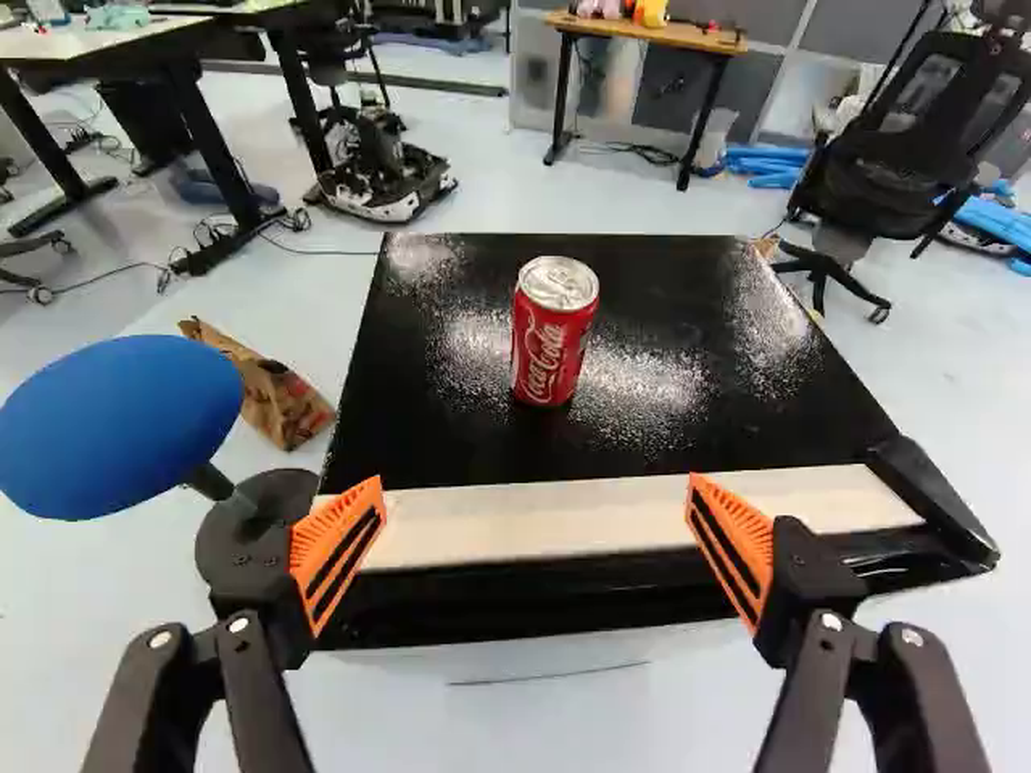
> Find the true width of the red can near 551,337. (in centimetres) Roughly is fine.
approximately 5 centimetres
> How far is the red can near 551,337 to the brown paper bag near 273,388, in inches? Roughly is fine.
approximately 39 inches
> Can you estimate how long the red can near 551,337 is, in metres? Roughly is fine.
approximately 0.11 metres
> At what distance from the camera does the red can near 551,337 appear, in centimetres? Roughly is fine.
approximately 26 centimetres
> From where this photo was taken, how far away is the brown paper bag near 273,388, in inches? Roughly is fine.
approximately 38 inches
